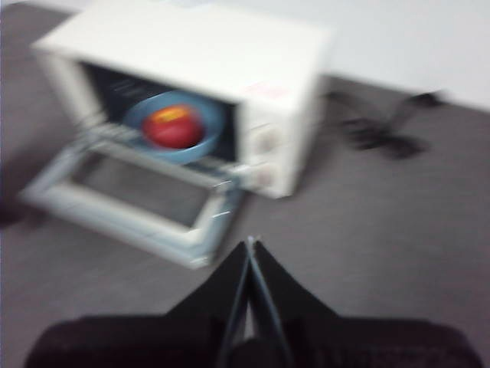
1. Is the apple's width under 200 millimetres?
yep
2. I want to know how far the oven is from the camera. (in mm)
439 millimetres
